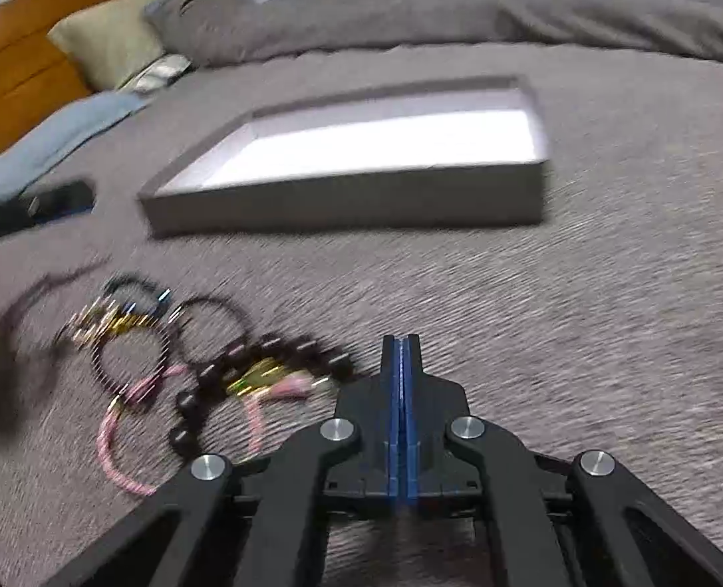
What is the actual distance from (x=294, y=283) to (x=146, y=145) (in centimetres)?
50.9

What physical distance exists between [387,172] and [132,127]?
0.73 m

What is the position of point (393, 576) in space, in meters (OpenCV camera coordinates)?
(0.008, 0.090, 0.107)

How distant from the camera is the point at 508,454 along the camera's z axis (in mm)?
72

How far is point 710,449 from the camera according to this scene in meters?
0.09

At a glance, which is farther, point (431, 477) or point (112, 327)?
point (112, 327)

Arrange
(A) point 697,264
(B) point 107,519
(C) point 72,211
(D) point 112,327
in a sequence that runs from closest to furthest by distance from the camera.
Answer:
(B) point 107,519, (A) point 697,264, (C) point 72,211, (D) point 112,327

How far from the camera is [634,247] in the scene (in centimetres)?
17.0

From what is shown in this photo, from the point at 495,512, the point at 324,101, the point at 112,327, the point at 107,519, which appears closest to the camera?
the point at 495,512

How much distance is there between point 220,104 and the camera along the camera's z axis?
2.042ft

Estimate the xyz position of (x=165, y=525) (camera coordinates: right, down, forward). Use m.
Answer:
(-0.037, 0.043, 0.061)

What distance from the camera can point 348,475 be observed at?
0.07 metres

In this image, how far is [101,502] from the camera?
131 millimetres

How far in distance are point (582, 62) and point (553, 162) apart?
34.7 cm

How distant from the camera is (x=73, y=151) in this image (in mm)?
727

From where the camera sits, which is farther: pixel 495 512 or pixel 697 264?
pixel 697 264

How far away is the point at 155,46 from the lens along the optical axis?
1038 millimetres

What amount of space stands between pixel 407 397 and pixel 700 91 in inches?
20.16

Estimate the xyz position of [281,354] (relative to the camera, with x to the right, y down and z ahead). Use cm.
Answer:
(-3.2, 2.4, 15.9)

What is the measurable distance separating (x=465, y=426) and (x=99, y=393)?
0.610 ft

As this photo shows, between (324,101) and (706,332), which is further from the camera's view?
(324,101)

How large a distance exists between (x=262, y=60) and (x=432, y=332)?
991 millimetres

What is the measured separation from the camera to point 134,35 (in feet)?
3.26
